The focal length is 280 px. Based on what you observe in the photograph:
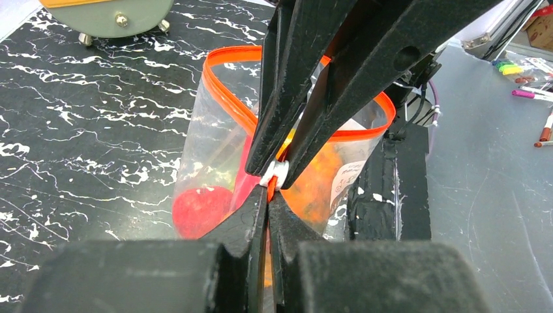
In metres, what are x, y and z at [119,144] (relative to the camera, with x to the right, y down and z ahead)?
(-0.246, -0.024, 0.453)

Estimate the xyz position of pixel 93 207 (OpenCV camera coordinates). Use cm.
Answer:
(-25.2, 6.8, 39.6)

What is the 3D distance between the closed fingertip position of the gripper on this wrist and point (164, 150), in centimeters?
35.3

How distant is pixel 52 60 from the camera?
1.749ft

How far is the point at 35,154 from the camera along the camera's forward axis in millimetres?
428

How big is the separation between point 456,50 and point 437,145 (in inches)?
13.24

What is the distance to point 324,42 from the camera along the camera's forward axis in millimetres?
98

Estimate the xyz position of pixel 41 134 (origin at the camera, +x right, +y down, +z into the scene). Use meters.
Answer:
(-0.369, -0.039, 0.447)

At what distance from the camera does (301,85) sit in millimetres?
108

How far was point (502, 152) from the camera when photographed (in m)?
0.534

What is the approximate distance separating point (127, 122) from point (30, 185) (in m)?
0.161

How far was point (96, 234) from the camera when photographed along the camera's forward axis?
1.237 feet

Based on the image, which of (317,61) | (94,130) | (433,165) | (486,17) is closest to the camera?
(317,61)

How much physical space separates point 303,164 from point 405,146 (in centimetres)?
44.5

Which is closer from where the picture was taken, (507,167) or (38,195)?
(38,195)

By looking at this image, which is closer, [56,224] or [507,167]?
[56,224]

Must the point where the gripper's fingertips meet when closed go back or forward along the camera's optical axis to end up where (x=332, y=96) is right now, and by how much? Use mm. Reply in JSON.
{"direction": "back", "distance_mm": 34}

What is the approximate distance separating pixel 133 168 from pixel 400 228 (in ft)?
1.376

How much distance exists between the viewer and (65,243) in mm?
366

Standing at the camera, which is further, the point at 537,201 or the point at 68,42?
the point at 68,42

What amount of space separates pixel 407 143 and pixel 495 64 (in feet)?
1.294

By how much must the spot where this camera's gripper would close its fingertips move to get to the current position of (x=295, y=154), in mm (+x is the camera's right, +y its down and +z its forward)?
(13, -21, -19)

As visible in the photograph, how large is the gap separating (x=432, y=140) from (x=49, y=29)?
0.801 m

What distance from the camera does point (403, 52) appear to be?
99 millimetres

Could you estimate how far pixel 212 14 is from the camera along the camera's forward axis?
66.4 centimetres

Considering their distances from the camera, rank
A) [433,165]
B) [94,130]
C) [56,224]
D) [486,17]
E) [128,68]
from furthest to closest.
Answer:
1. [486,17]
2. [128,68]
3. [433,165]
4. [94,130]
5. [56,224]

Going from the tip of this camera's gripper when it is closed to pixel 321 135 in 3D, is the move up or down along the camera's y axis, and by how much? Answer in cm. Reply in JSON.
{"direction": "up", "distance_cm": 2.9}
